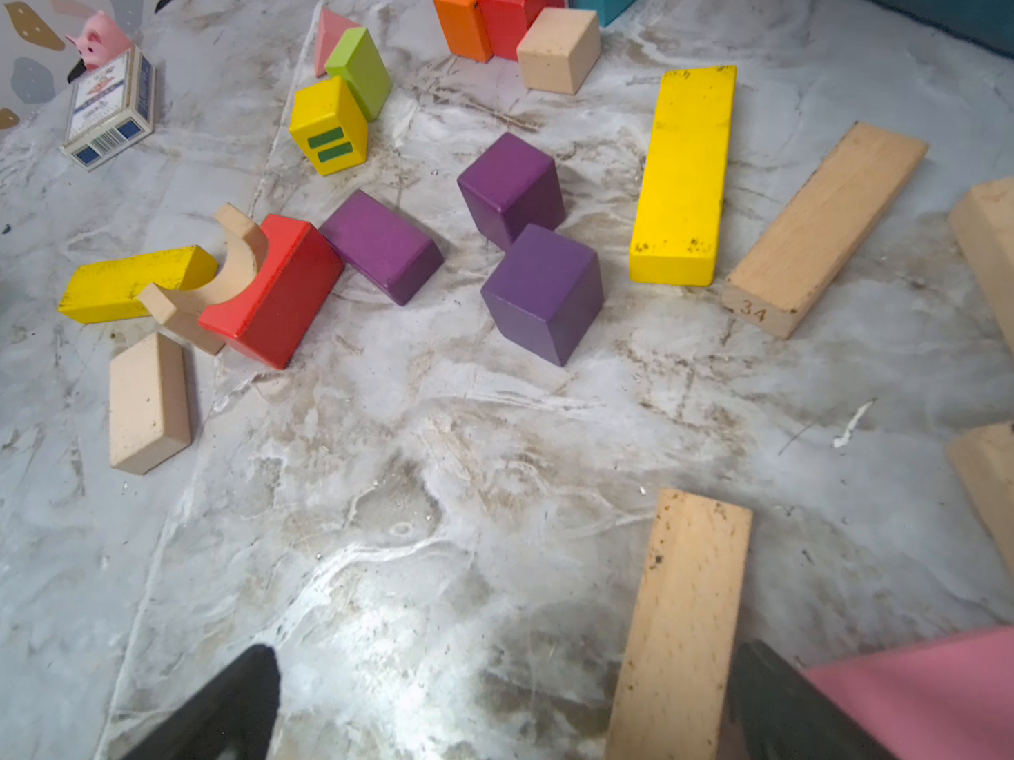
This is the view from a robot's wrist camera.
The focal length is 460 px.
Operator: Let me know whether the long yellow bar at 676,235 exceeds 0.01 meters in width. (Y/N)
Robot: Y
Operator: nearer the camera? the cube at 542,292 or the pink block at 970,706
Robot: The pink block
